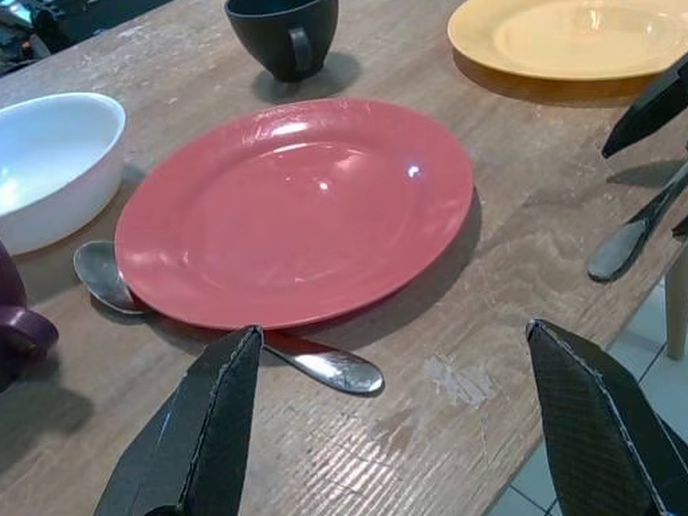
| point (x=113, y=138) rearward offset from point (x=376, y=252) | 3.9 inches |
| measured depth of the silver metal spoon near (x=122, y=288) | 12.0 inches |
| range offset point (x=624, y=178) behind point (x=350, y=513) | 4.4 inches |
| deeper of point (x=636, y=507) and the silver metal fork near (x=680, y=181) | the silver metal fork near (x=680, y=181) |
